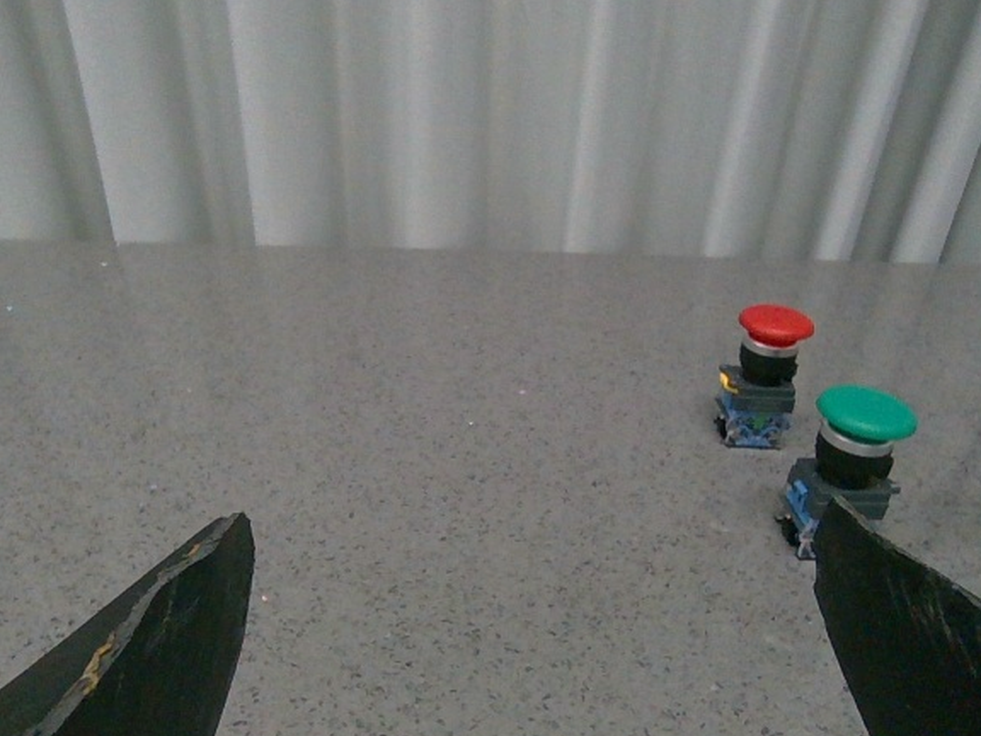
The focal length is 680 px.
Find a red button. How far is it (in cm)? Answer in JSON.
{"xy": [779, 326], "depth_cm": 35.1}
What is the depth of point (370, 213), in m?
0.702
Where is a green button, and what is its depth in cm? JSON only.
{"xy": [859, 411], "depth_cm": 27.8}
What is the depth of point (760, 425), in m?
0.377
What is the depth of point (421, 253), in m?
0.686
